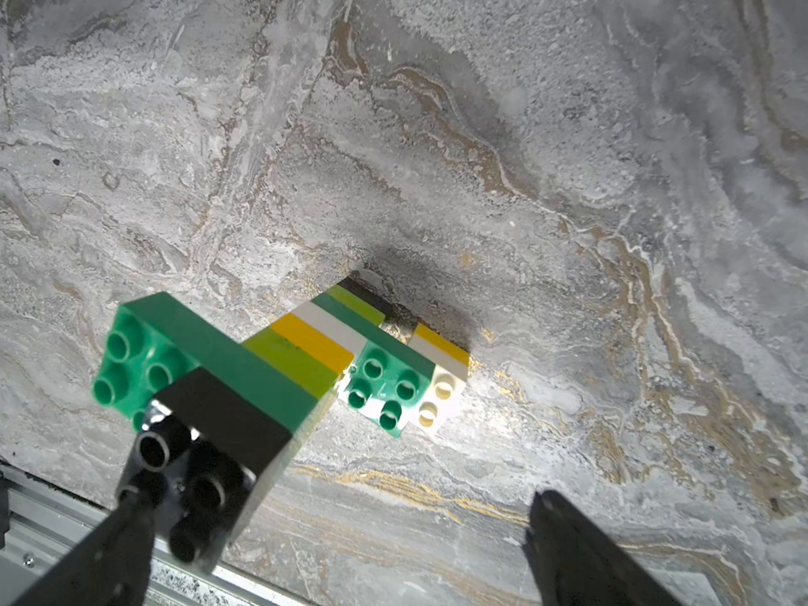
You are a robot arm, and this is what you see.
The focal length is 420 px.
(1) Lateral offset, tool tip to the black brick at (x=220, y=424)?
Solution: From here, 0.035 m to the left.
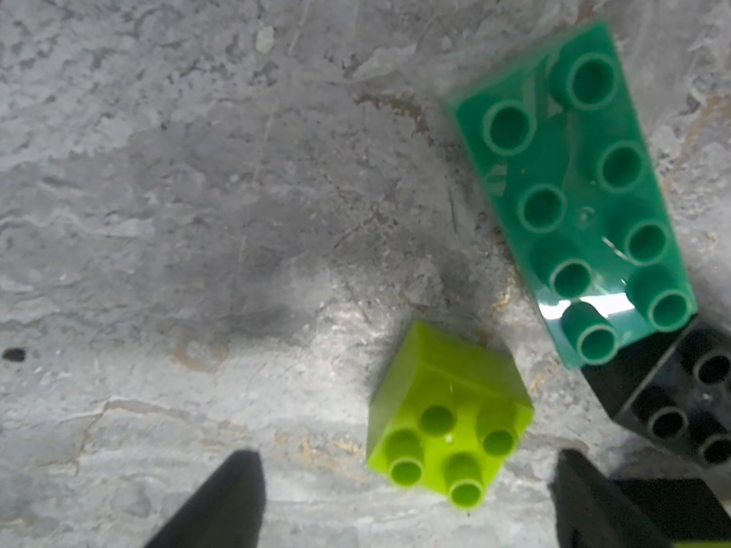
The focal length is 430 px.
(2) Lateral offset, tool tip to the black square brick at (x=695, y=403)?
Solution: From here, 0.069 m to the right.
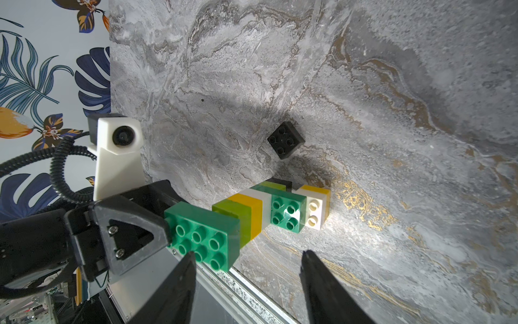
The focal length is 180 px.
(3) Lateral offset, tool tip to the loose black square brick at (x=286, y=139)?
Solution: From here, 0.040 m to the right.
